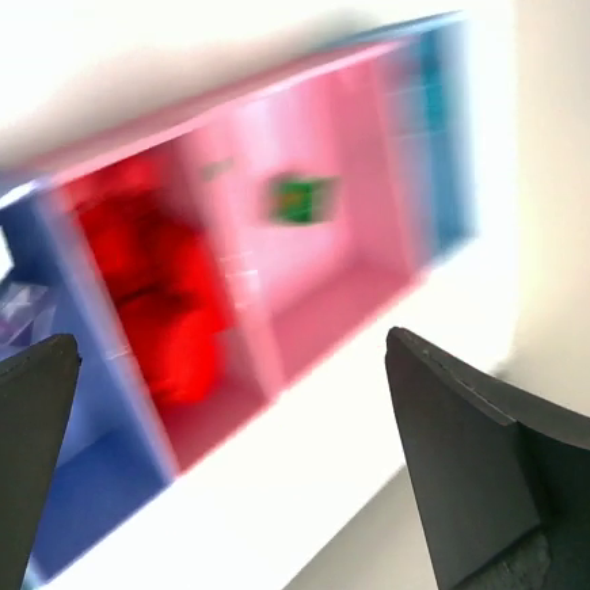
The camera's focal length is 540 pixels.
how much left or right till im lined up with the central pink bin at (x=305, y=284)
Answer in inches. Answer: Lining my fingers up with the central pink bin at (x=305, y=284) takes a sideways move of 2.0 in to the right.
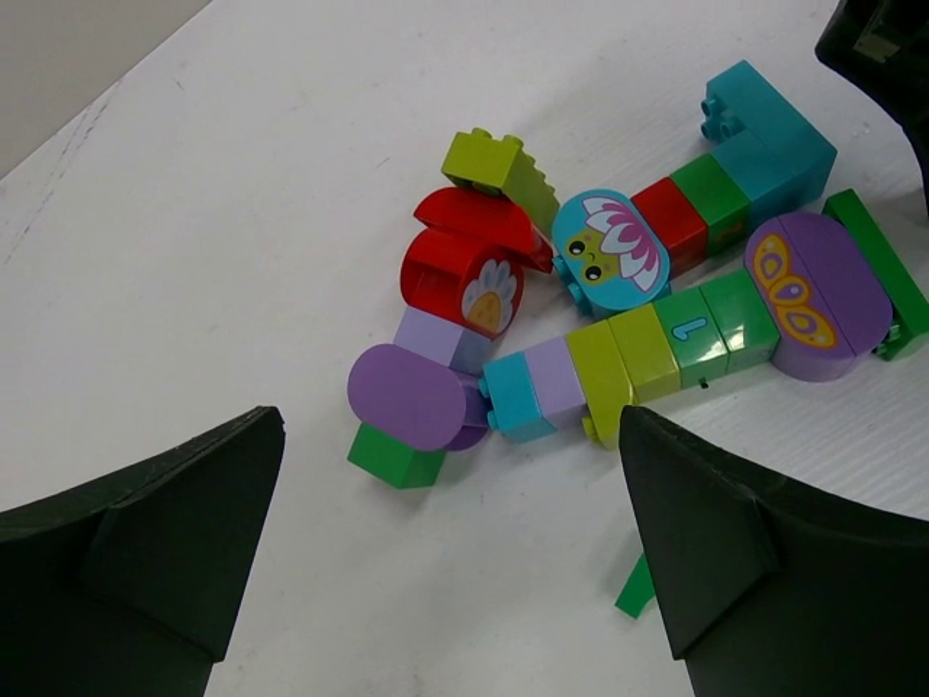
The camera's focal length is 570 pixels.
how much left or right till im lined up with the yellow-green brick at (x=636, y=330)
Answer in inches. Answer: Lining my fingers up with the yellow-green brick at (x=636, y=330) takes a sideways move of 2.9 in to the right.
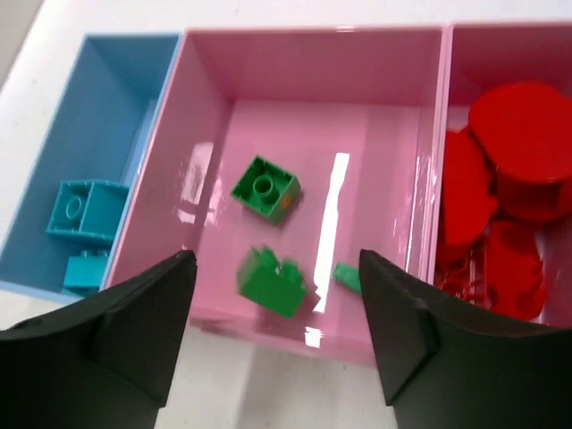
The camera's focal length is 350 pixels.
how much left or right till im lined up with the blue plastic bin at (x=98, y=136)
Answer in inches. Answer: Lining my fingers up with the blue plastic bin at (x=98, y=136) takes a sideways move of 5.3 in to the left.
